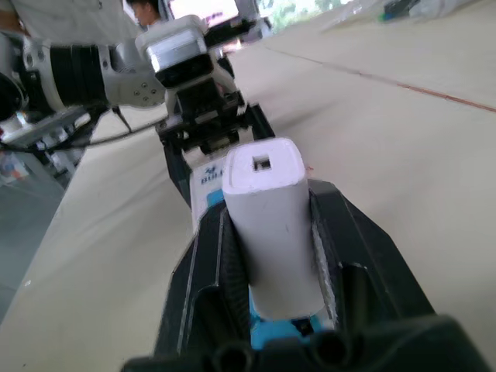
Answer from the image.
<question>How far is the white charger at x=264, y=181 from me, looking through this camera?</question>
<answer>Approx. 7.7 centimetres.</answer>
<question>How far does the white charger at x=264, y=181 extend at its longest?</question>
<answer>Approx. 5.3 centimetres.</answer>
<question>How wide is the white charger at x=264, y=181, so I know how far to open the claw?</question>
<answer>Approx. 1.9 centimetres.</answer>
